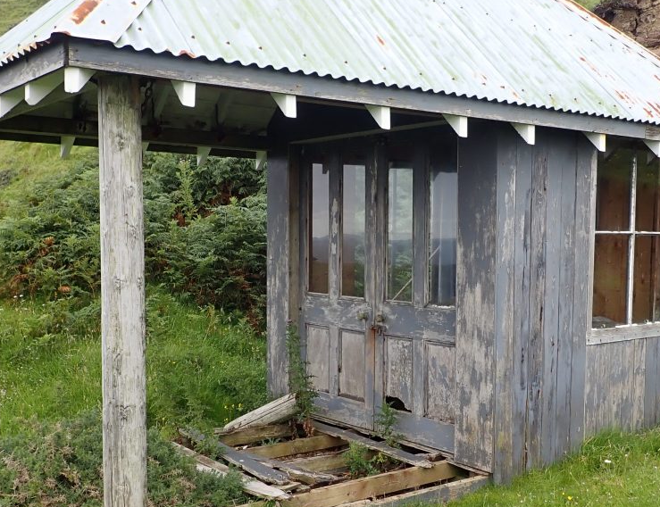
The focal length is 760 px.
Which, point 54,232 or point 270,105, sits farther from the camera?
point 54,232

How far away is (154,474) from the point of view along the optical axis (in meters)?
5.11

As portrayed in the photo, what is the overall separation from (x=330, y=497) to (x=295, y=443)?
1.38m

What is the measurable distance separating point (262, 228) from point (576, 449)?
6438mm

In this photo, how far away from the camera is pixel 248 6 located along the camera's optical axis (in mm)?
5125

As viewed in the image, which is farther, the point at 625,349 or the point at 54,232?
the point at 54,232

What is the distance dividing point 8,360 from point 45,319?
2.42 feet

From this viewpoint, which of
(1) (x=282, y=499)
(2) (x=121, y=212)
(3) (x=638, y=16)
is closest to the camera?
(2) (x=121, y=212)

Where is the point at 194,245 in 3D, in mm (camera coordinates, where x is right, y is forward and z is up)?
(-2047, 11692, 121)

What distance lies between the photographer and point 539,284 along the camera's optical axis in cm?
617

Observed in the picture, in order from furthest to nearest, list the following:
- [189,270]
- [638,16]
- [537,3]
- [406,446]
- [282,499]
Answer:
[638,16] → [189,270] → [537,3] → [406,446] → [282,499]

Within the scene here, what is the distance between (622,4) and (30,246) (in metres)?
18.8

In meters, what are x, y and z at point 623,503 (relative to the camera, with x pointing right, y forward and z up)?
(2.03, 5.13, -1.73)

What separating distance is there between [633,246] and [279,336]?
3625 millimetres

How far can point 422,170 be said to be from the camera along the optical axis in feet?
21.9

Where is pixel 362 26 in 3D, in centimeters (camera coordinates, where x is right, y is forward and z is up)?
(24, 561, 164)

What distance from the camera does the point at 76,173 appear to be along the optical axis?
47.8ft

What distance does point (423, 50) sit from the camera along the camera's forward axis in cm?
572

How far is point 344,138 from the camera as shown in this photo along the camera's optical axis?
24.1ft

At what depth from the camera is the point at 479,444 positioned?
6042 mm

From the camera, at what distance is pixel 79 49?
4.08 m

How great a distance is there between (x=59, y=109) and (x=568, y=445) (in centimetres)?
524
